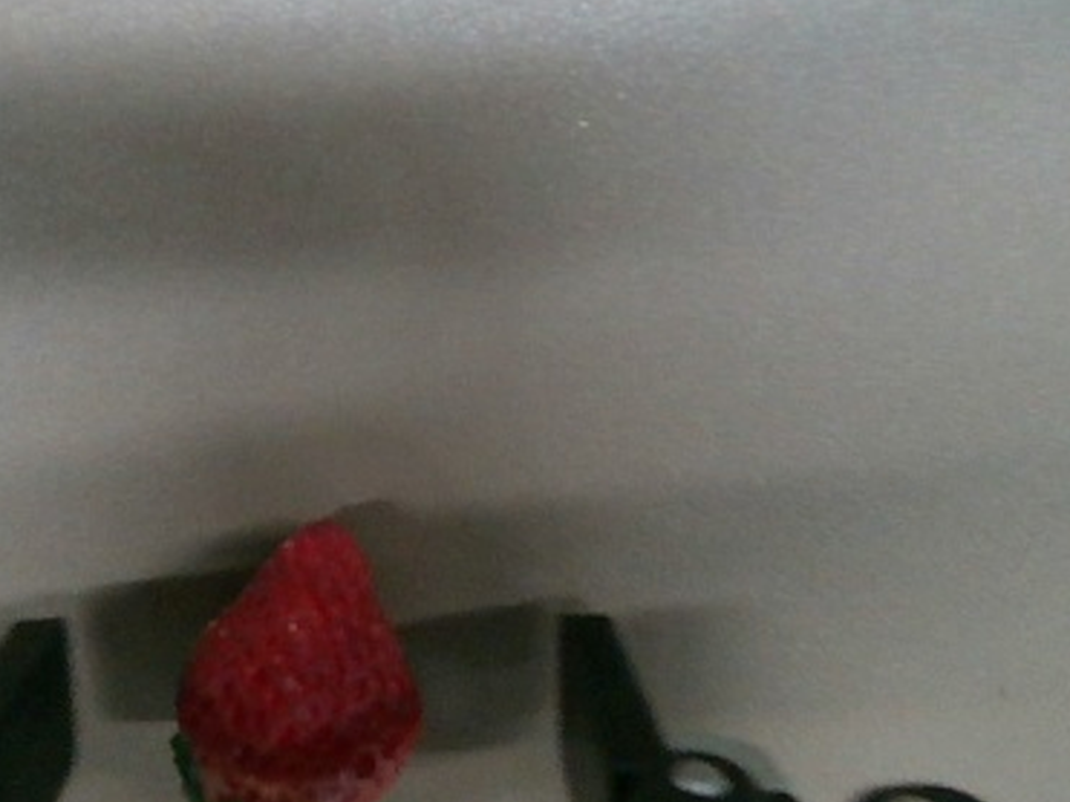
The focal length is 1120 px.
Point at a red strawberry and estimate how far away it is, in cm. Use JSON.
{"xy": [301, 696], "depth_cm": 13.1}
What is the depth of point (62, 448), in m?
0.146
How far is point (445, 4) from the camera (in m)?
0.134
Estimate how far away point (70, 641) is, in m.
0.153
